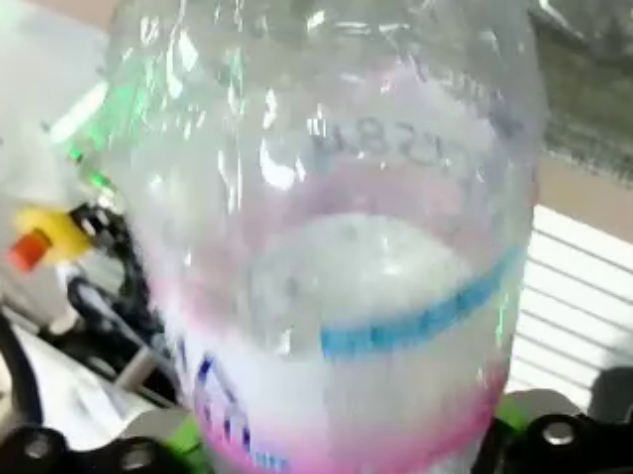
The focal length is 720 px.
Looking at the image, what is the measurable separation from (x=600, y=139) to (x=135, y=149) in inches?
7.98

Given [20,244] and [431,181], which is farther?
[20,244]

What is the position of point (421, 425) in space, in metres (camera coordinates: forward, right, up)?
(0.094, 0.014, -0.025)

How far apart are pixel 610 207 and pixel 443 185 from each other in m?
0.283

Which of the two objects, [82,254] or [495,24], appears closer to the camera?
[495,24]

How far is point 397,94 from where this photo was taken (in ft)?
0.238

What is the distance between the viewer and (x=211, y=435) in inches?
4.00

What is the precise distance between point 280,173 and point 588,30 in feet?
0.796

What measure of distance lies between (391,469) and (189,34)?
0.205ft

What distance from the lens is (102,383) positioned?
86.1cm

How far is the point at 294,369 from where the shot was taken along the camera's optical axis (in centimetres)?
8.5

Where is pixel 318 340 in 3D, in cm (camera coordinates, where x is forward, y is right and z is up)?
(8.3, 0.0, -1.2)

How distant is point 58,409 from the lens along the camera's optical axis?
3.060 feet

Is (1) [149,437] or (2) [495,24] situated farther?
(1) [149,437]

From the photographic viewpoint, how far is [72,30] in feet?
1.993

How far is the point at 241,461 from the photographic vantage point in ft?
0.325

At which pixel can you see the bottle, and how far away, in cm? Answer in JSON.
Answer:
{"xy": [316, 173], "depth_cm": 7.4}

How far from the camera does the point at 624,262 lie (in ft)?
1.723
